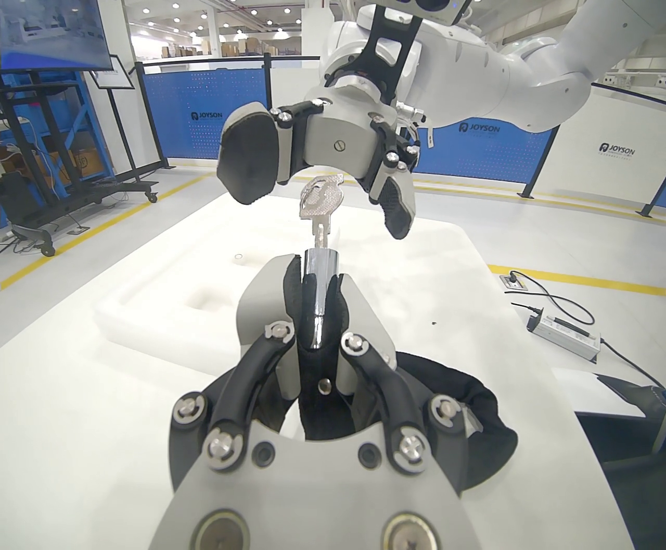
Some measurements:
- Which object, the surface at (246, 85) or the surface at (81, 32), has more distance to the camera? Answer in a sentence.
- That would be the surface at (246, 85).
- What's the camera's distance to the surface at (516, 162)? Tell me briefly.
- Around 2.50m.
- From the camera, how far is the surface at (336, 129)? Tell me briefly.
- About 0.17m.
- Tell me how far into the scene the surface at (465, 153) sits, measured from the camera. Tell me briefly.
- Estimated at 2.58m.
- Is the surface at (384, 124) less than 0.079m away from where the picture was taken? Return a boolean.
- False
